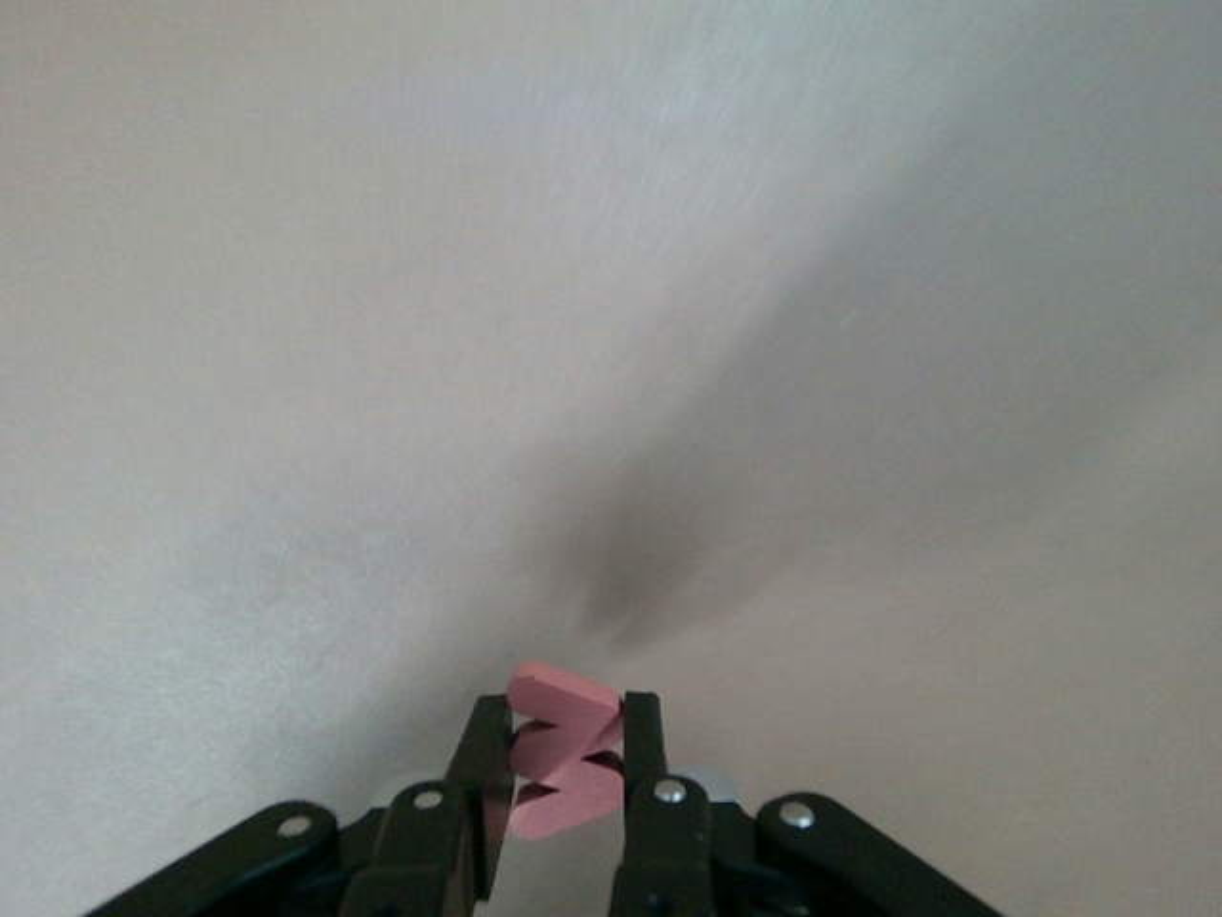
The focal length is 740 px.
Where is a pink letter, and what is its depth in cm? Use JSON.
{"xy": [558, 772], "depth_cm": 14.8}
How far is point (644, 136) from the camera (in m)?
0.186
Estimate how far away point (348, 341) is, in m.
0.192
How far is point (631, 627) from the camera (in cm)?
20.8
